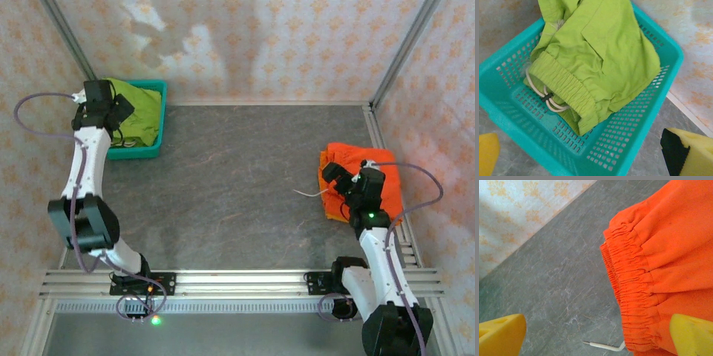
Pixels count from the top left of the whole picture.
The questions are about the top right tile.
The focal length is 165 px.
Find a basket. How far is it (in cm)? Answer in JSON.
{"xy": [491, 84], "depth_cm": 25.6}
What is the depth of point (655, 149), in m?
0.378
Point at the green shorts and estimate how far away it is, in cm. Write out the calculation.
Position in the image: (600, 54)
Edges: (524, 82), (637, 23)
Span in pixels = sqrt((637 - 524)^2 + (82 - 23)^2) = 127 px
Real span ≈ 26.9 cm
Distance from the camera = focal length * real span / span in pixels = 165 * 26.9 / 127 = 34.9 cm
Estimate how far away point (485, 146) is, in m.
0.081
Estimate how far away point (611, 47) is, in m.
0.351
